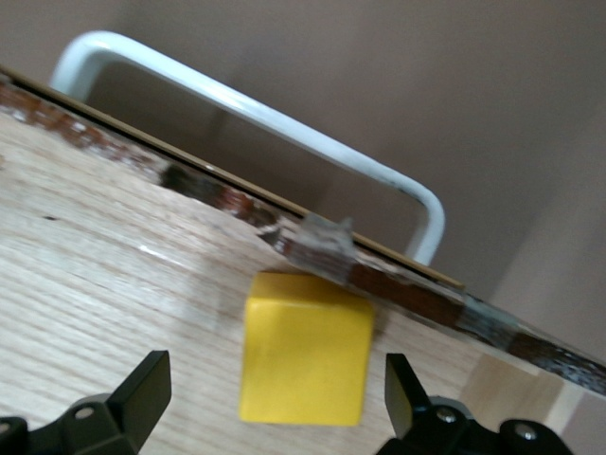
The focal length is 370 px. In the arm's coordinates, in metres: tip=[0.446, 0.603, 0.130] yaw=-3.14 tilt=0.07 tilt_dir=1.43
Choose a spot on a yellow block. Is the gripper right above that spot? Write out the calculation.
Yellow block: at (305, 348)
Where the gripper would land: (281, 362)
Offset right in the picture: about 0.011 m
Offset up in the picture: about 0.010 m
Picture right, in the arm's axes = (cos(yaw), sin(yaw)) = (cos(-3.14), sin(-3.14)) = (-1.000, -0.002)
Picture up, in the arm's axes = (-sin(yaw), cos(yaw)) = (0.002, -1.000)
Move = offset right * picture right + offset up * picture up = 0.011 * (-1.000, -0.002) + 0.010 * (0.002, -1.000) = (-0.011, -0.010) m
New position = tip + move = (0.446, 0.603) + (-0.011, -0.010) = (0.435, 0.593) m
Distance to move = sqrt((-0.011)^2 + (-0.010)^2) = 0.015 m
Lined up (within 0.02 m)? 0.015 < 0.02, so yes
